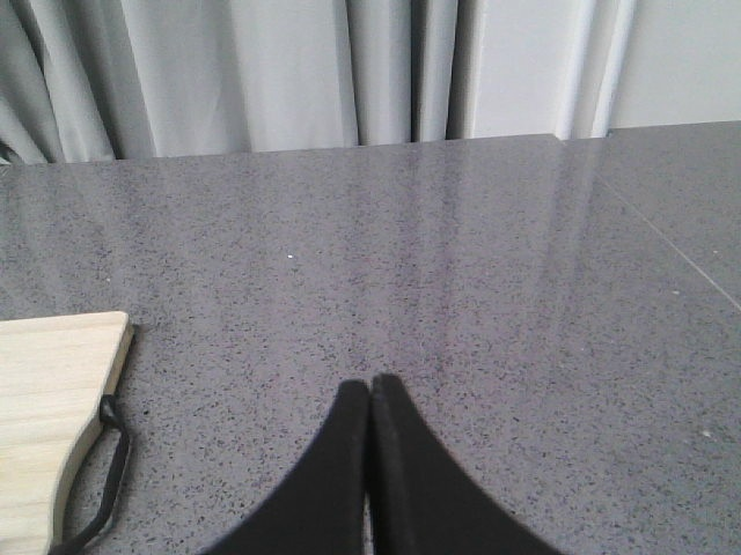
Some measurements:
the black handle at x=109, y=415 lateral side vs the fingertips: Left.
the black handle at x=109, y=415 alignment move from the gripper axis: Left by 158 mm, then down by 135 mm.
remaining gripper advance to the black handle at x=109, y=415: 194 mm.
